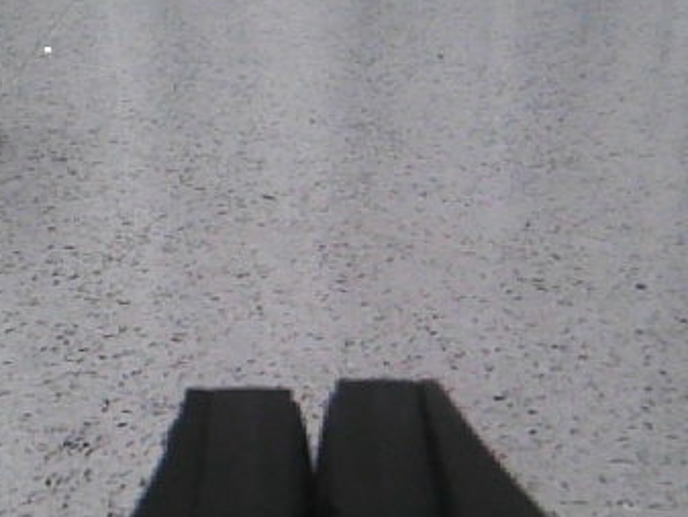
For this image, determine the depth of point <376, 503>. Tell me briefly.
Depth: 8.8 centimeters.
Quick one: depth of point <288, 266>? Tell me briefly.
About 31.6 centimeters from the camera.
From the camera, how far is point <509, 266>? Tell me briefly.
Estimated at 31.9 centimeters.
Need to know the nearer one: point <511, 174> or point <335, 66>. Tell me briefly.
point <511, 174>
